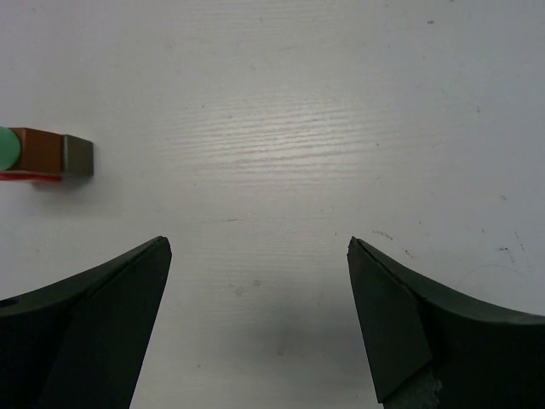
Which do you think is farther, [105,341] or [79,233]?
[79,233]

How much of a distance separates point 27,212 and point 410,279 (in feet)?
1.02

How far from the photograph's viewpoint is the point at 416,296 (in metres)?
0.08

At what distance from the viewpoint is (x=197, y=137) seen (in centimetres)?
26.5

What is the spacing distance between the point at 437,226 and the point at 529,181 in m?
0.07

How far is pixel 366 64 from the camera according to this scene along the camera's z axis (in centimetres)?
24.9

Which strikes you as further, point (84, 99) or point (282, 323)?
point (84, 99)

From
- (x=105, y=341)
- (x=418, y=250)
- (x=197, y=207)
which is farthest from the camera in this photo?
(x=197, y=207)

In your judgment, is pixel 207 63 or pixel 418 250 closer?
pixel 418 250

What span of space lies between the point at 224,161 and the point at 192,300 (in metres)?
0.11

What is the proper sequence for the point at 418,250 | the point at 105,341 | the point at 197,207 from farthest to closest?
the point at 197,207, the point at 418,250, the point at 105,341

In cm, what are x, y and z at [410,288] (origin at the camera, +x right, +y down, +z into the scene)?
(3.7, 2.1, 8.9)

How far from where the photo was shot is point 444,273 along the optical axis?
240mm

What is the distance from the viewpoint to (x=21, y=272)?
0.28 m

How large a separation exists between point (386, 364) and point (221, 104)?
0.722ft

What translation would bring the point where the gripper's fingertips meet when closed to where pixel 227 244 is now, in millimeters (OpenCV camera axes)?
(-29, 11, 111)

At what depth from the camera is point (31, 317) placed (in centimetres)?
6.6

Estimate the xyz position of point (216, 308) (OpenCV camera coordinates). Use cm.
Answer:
(-4.4, 7.8, 26.1)

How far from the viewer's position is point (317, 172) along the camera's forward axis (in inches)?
9.95

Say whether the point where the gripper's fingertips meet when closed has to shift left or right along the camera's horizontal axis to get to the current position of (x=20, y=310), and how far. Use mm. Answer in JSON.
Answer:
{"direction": "left", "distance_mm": 47}

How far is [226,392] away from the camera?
25.9 centimetres

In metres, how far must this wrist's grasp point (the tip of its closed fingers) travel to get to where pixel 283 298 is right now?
0.12

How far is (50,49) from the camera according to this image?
0.28m

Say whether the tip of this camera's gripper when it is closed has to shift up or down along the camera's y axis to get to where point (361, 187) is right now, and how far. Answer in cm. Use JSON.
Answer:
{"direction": "up", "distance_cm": 3.3}

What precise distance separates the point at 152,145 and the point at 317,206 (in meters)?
0.14

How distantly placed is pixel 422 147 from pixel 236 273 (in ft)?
0.55

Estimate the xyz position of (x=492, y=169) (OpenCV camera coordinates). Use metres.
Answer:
(0.158, -0.029, 0.237)
